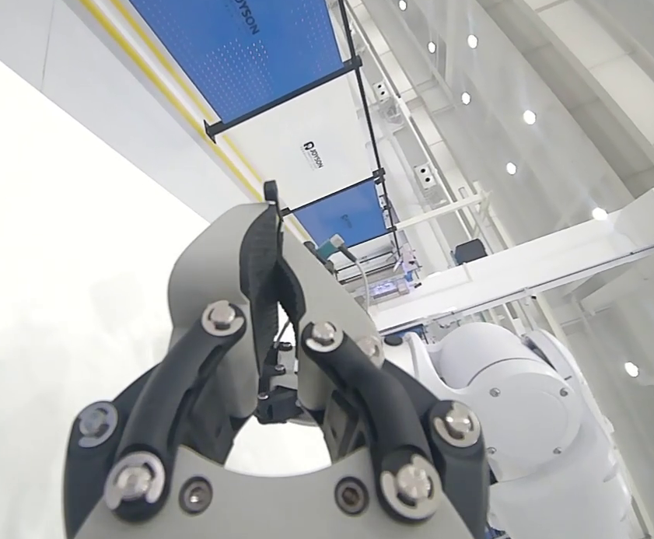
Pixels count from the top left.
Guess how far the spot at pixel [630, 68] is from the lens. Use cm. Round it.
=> 383 centimetres
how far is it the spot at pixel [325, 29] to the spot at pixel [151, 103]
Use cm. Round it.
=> 104 centimetres
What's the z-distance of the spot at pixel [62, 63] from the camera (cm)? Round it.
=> 113 centimetres
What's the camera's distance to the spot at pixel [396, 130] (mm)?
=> 5640 millimetres
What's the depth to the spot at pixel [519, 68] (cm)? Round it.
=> 471 centimetres
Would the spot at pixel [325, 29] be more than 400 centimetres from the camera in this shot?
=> Nope
